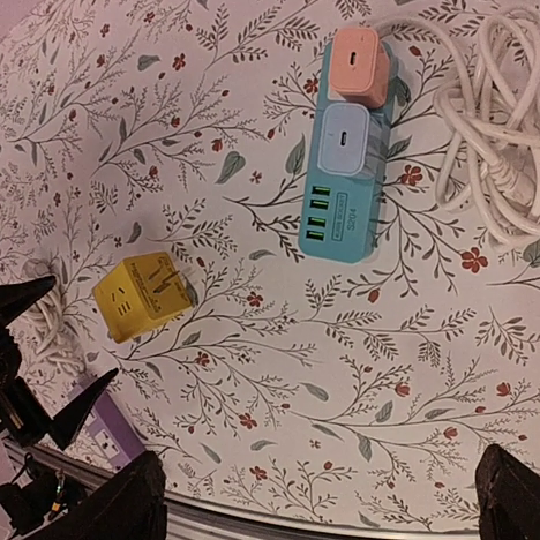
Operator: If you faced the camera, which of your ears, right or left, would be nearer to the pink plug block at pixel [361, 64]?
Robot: Left.
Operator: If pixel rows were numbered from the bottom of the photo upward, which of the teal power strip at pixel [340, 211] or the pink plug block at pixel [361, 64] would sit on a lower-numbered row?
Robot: The teal power strip.
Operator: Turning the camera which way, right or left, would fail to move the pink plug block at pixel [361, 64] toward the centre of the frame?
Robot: Left.
